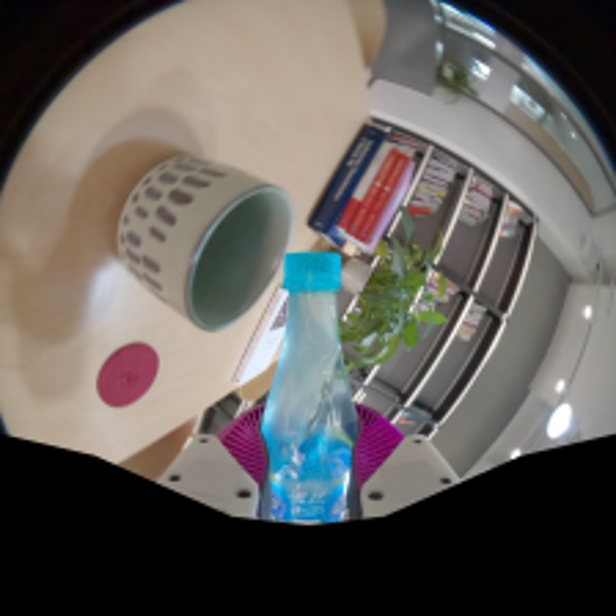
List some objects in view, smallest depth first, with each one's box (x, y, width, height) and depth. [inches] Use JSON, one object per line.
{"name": "white ceramic cup", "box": [118, 154, 174, 176], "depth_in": 3.6}
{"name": "red round coaster", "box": [96, 344, 64, 63], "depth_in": 7.4}
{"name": "red book", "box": [358, 151, 52, 91], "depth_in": 14.7}
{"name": "red book", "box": [346, 148, 50, 88], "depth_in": 14.9}
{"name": "blue book", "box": [308, 124, 80, 124], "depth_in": 14.9}
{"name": "red book", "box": [336, 140, 57, 96], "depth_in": 15.9}
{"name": "green potted plant", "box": [341, 209, 107, 162], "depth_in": 21.2}
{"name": "white ceramic cup", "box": [341, 258, 30, 36], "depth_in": 25.8}
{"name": "gray bookshelf", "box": [352, 121, 184, 316], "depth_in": 76.7}

